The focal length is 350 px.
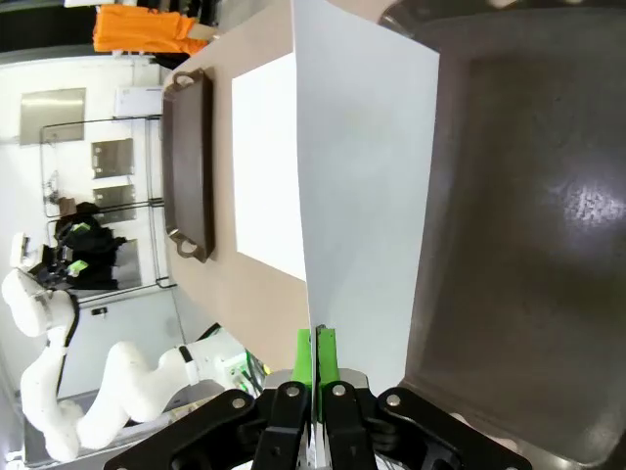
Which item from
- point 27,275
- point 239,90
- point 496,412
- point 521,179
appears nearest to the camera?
point 521,179

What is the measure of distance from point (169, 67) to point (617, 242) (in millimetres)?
3022

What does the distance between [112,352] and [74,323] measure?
0.440 ft

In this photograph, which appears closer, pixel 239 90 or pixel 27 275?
pixel 239 90

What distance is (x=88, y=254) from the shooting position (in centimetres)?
332.1

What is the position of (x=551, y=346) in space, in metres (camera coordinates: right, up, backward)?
(0.181, -0.079, -0.219)

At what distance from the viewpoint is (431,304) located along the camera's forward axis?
307 millimetres

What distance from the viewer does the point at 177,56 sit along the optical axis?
7.748ft

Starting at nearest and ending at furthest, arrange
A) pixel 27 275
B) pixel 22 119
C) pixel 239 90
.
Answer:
pixel 239 90
pixel 27 275
pixel 22 119

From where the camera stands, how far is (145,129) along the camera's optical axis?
3.475 m

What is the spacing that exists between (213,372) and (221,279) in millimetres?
362

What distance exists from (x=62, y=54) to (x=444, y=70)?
4191 mm

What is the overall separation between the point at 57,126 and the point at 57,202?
0.826 meters

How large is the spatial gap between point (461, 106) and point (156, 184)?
399.7 centimetres

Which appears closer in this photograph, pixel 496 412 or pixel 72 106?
pixel 496 412

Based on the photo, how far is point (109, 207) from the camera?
3468mm

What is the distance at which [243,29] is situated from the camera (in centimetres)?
49.8

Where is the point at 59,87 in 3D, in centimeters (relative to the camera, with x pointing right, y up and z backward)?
(-274.7, 166.2, -283.1)

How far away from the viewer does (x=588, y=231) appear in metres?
0.189

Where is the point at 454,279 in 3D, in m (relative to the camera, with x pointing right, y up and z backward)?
(0.120, -0.032, -0.285)

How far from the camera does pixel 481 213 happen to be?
25.7 centimetres

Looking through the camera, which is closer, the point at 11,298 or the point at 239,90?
the point at 239,90

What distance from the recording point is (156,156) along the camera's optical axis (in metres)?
3.629
